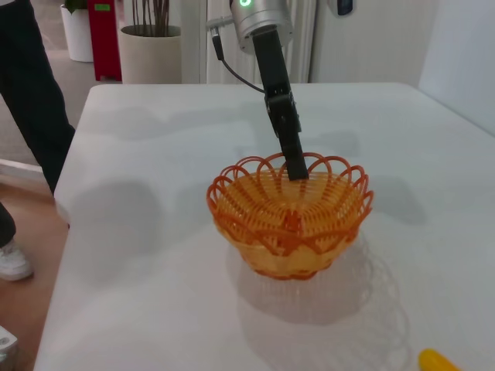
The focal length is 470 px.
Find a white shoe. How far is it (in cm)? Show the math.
Pixel: (14, 260)
Edges: (3, 247), (19, 279)
Apparent span = √((19 − 3)² + (279 − 247)²) = 36 px
Physical span ≈ 11.6 cm
Depth = focal length × physical span / apparent span = 470 × 11.6 / 36 = 151.4 cm
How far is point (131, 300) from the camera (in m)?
0.356
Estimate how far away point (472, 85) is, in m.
0.747
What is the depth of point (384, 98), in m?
0.821
